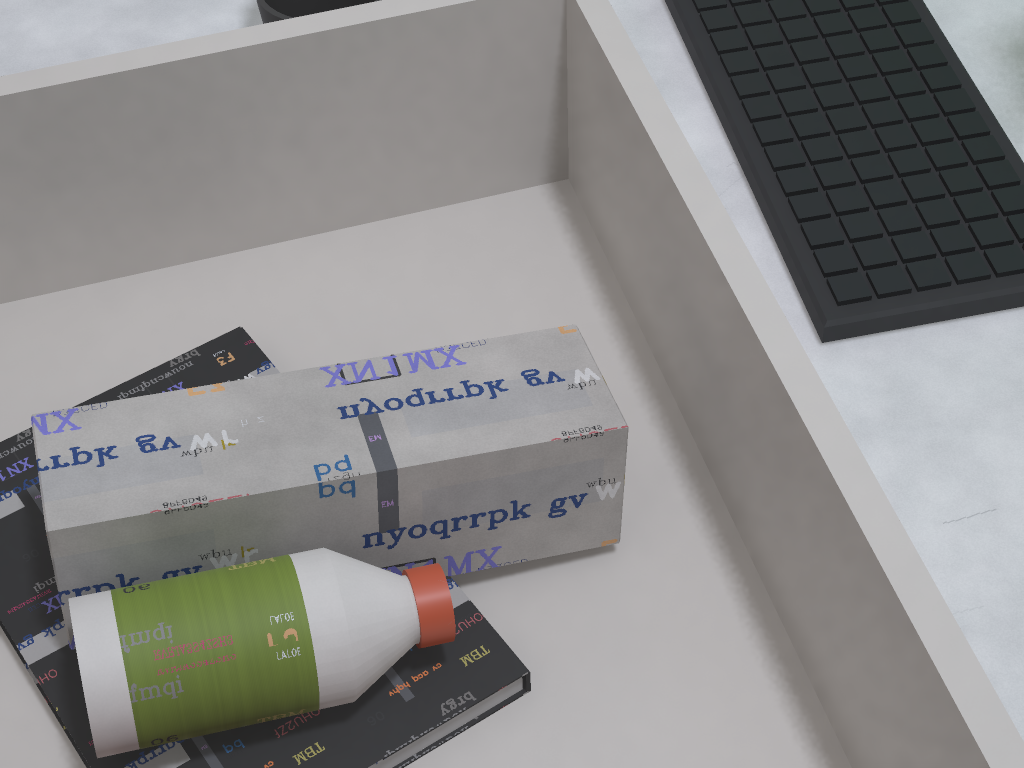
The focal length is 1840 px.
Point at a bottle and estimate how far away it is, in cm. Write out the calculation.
Location: (247, 643)
Edge pixels: (81, 678), (451, 602)
Span in the image = sqrt((451 - 81)^2 + (678 - 602)^2) = 378 px
Actual span ≈ 13.5 cm
Distance = focal length * actual span / span in the image = 1840 * 13.5 / 378 = 65.7 cm
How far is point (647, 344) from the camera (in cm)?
83.8
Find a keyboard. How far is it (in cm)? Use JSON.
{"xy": [865, 157], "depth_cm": 89.9}
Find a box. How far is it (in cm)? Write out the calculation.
Location: (341, 466)
Edge pixels: (46, 533), (624, 420)
Span in the image = sqrt((624 - 46)^2 + (533 - 420)^2) = 589 px
Actual span ≈ 22.1 cm
Distance = focal length * actual span / span in the image = 1840 * 22.1 / 589 = 69.0 cm
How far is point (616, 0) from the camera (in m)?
1.020
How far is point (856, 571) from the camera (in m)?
0.630
